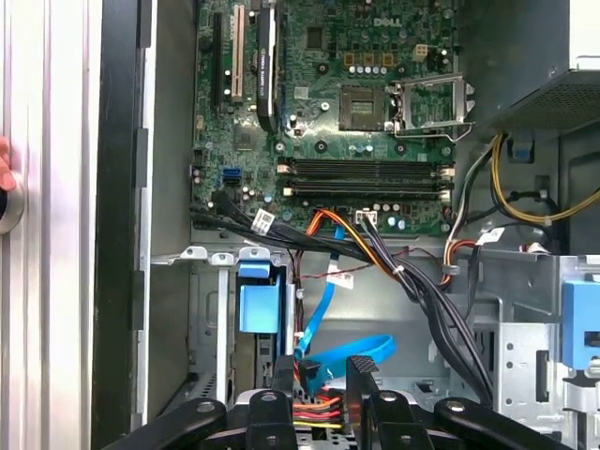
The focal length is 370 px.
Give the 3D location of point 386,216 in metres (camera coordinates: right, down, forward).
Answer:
(0.082, -0.012, 0.346)

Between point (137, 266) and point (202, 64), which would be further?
point (202, 64)

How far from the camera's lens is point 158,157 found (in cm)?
26.1

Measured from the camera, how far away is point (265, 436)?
0.090 meters

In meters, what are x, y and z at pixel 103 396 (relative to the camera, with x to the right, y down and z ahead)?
(-0.101, 0.087, 0.191)

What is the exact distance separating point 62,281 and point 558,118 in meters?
0.471

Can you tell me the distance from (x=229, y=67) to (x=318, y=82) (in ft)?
0.277

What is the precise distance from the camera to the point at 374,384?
0.126 metres

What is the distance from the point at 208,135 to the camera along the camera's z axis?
350mm

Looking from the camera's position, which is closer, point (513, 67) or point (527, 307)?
point (527, 307)

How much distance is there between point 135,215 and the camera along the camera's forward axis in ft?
0.643

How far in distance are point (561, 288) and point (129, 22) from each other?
27.4cm

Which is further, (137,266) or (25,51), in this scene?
(25,51)

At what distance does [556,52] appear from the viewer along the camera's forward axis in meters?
0.220

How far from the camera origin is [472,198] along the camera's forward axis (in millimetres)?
356

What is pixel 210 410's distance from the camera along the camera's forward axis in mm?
104

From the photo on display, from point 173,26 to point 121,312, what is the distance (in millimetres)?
222

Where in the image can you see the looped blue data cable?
(347, 352)
